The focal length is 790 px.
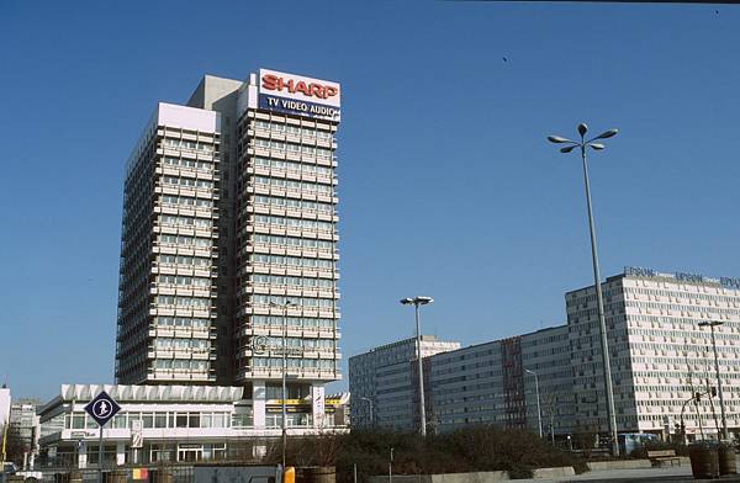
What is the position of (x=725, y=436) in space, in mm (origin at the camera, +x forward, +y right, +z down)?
(74562, 33469, 18388)

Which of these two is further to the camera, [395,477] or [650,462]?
[650,462]

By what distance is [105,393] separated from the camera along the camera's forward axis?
696 inches

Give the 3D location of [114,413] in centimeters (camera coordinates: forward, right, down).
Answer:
(1736, -560, 377)

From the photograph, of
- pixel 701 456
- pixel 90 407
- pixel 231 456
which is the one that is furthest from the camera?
pixel 231 456

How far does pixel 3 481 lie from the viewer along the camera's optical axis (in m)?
29.6

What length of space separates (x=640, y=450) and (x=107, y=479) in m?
27.1

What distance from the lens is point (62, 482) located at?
1404 inches

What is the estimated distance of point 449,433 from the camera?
1344 inches

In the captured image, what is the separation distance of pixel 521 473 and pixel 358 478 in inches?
284

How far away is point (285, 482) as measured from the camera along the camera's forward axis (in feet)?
62.3

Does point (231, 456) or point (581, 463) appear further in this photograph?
point (231, 456)

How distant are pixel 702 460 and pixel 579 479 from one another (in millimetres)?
6028

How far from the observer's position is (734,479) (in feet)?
65.2

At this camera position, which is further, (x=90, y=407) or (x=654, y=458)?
(x=654, y=458)

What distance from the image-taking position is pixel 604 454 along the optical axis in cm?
4116

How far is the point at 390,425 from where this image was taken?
110 feet

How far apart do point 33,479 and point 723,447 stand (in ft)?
99.5

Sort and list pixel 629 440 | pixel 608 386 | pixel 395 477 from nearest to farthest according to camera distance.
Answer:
1. pixel 395 477
2. pixel 608 386
3. pixel 629 440

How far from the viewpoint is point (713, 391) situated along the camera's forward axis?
209ft

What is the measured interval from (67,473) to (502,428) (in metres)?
20.5

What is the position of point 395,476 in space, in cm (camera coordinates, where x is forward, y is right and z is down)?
(2759, 88, 818)

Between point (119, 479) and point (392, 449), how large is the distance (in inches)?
432
